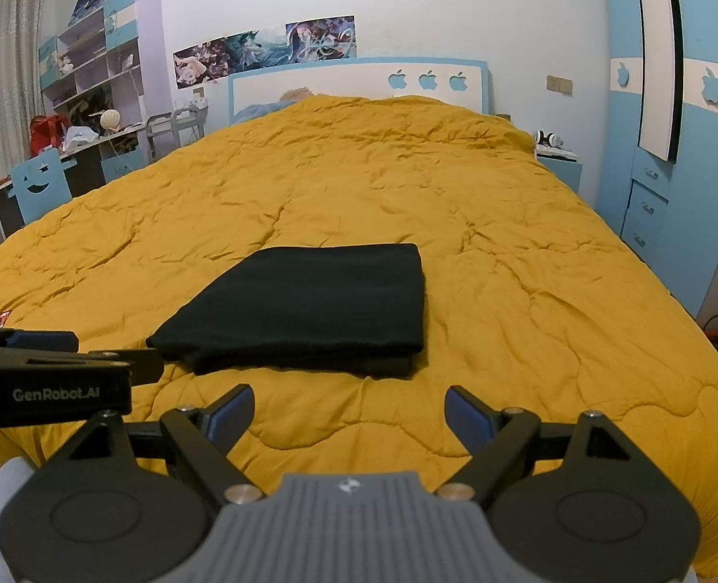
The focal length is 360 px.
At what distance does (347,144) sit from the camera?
1399 mm

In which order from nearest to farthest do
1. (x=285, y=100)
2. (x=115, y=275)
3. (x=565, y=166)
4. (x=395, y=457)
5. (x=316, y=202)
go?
(x=395, y=457), (x=115, y=275), (x=316, y=202), (x=565, y=166), (x=285, y=100)

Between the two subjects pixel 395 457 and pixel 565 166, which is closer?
pixel 395 457

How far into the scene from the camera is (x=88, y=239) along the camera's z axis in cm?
69.4

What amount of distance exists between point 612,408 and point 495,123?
1600 millimetres

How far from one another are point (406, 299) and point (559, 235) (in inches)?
15.73

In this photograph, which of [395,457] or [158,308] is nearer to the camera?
[395,457]

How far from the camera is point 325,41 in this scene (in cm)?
192.0

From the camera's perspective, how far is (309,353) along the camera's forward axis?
28.1 cm

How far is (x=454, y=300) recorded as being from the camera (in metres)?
0.385

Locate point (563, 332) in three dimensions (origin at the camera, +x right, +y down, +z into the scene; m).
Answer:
(0.208, 0.040, 0.323)

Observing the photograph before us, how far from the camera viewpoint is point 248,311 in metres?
0.331

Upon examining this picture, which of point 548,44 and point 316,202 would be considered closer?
point 316,202

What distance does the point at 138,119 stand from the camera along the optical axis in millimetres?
2099

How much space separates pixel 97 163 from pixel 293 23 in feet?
5.678

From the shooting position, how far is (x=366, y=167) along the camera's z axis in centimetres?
104.5

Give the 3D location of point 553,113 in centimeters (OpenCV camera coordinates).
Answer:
(127.7, -118.2, 191.3)

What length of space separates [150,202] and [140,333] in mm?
731

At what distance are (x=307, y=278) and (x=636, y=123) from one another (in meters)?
2.179

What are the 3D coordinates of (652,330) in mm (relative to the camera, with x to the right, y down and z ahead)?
(342, 42, 315)

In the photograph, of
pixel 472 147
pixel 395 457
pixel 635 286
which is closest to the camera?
pixel 395 457

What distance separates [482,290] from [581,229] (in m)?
0.356

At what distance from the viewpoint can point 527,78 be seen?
184.2cm
